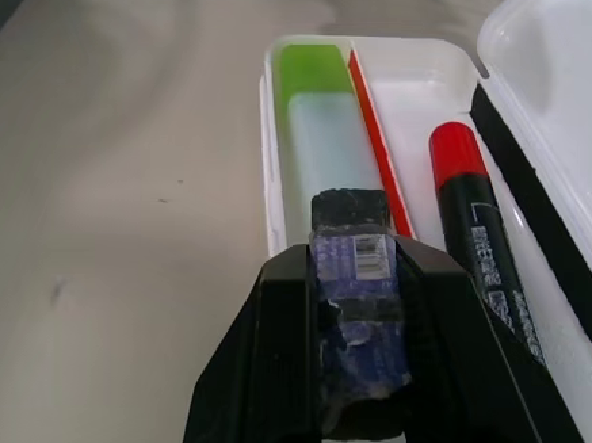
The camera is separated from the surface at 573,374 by 5.8 in.
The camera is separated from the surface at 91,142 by 8.5 in.
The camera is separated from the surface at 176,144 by 8.5 in.
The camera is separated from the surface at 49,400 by 5.6 in.
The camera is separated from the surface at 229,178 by 8.0 in.
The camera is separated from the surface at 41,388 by 5.6 in.
